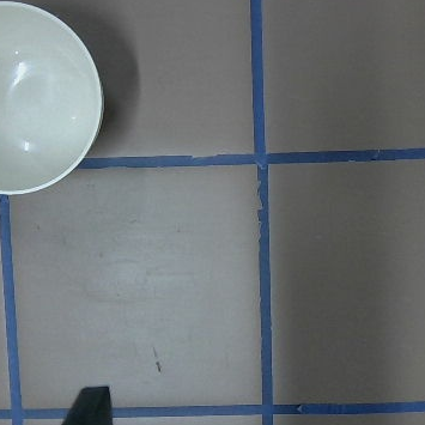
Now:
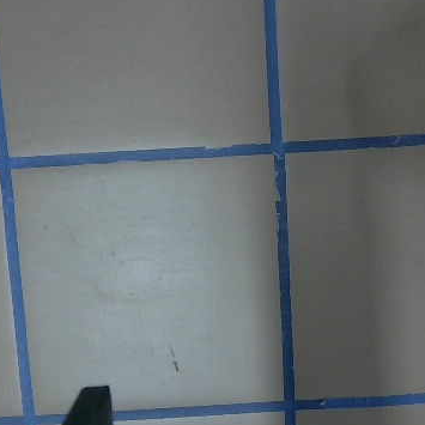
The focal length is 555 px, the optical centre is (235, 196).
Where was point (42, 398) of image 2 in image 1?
[29, 392]
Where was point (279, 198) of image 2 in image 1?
[261, 206]
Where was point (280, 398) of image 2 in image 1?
[259, 401]
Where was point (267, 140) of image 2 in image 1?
[251, 151]
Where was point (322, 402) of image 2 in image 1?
[300, 407]
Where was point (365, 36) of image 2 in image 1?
[348, 54]
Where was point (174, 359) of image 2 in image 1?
[156, 360]
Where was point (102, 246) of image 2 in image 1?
[91, 247]
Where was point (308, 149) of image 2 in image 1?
[290, 160]
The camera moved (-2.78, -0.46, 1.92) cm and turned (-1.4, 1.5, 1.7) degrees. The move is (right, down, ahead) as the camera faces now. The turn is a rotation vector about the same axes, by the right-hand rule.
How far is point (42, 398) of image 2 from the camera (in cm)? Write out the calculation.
In image 1: (29, 392)
Lens distortion: small
Without the rotation = (29, 392) rotated by (1.4, -1.5, -1.7) degrees = (20, 385)
Disparity in x = 20 - 42 = -22 px
Pixels from centre = 20 - 235 = -215 px
Depth = (focal length × move right - pixels from centre × move ahead) / disparity = (555 × (-2.78) - (-215) × 1.92) / (-22) = (-1542.9 - (-412.8)) / (-22) = -1130.1 / (-22) = 51.4 cm
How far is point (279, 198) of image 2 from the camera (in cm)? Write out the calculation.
In image 1: (261, 206)
Lens distortion: small
Without the rotation = (261, 206) rotated by (1.4, -1.5, -1.7) degrees = (247, 192)
Disparity in x = 247 - 279 = -32 px
Pixels from centre = 247 - 235 = 12 px
Depth = (focal length × move right - pixels from centre × move ahead) / disparity = (555 × (-2.78) - 12 × 1.92) / (-32) = (-1542.9 - 23.04) / (-32) = -1565.94 / (-32) = 48.9 cm
